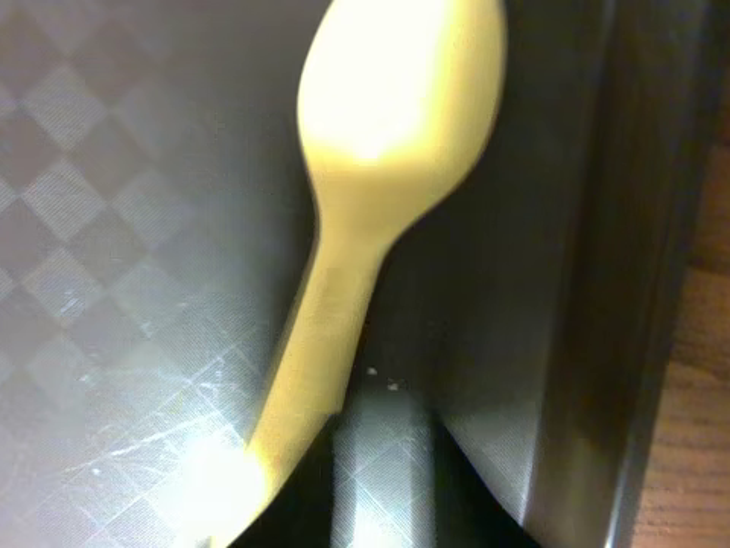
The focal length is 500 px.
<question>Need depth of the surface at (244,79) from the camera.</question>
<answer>The camera is separated from the surface at (244,79) by 94 millimetres.</answer>
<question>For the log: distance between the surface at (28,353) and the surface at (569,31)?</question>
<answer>Between the surface at (28,353) and the surface at (569,31), the distance is 126 millimetres.</answer>
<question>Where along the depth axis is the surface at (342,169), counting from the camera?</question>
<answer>In camera coordinates, the surface at (342,169) has a depth of 91 millimetres.</answer>
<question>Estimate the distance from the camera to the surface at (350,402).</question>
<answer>Measured from the camera, the surface at (350,402) is 103 millimetres away.</answer>
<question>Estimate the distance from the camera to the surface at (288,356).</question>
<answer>The depth of the surface at (288,356) is 101 millimetres.</answer>
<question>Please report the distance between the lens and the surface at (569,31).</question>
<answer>Looking through the camera, the surface at (569,31) is about 92 millimetres away.</answer>
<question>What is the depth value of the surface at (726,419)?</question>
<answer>The scene depth at the surface at (726,419) is 102 millimetres.</answer>
